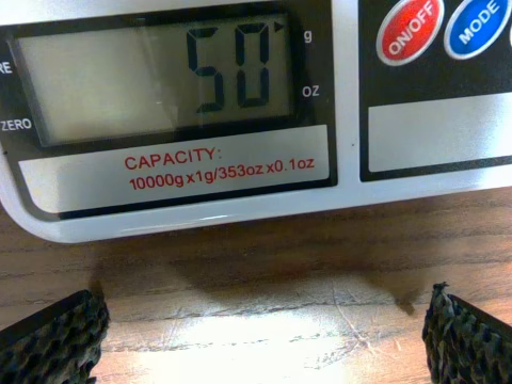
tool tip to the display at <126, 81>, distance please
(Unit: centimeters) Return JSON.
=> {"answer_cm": 6.7}
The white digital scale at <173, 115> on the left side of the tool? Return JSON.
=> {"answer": true}
